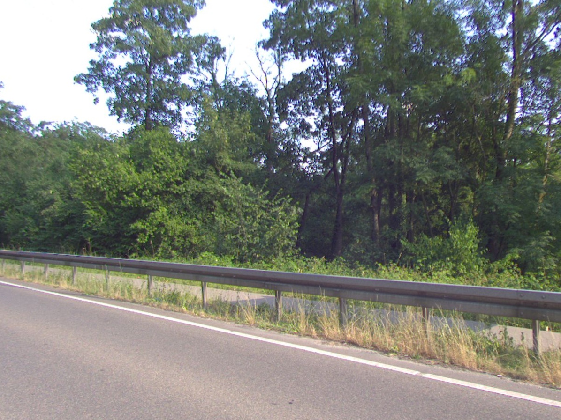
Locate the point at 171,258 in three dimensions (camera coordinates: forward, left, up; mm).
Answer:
(18273, 4164, -1815)

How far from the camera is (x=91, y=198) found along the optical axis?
80.1 ft

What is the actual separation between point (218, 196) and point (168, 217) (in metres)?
2.15

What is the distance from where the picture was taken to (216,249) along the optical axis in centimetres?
1671

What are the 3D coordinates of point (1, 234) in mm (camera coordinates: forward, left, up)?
(38072, 21874, -1914)

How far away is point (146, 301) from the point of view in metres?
9.92

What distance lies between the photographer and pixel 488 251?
1308 cm

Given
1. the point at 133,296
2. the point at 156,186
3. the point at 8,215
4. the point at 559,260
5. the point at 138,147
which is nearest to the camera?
the point at 133,296

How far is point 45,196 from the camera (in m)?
24.6

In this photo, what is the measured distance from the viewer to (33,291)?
12243mm

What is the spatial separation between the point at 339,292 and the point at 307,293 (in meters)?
0.60

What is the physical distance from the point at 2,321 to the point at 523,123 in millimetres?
16637

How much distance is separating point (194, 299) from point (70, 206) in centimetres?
1679

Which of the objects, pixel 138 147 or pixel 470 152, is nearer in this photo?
pixel 470 152

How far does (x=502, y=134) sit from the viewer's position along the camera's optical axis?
715 inches

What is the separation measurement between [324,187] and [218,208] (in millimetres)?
7313

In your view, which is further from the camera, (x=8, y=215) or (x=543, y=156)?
(x=8, y=215)

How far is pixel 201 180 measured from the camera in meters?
19.4

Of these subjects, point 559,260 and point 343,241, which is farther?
point 343,241

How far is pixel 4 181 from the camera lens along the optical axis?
34.8m

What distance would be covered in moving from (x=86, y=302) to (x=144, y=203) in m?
8.66

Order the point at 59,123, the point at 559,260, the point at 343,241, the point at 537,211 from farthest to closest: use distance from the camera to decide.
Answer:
the point at 59,123 → the point at 343,241 → the point at 537,211 → the point at 559,260

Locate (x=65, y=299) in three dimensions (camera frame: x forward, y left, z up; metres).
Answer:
(10.63, 4.76, -1.94)
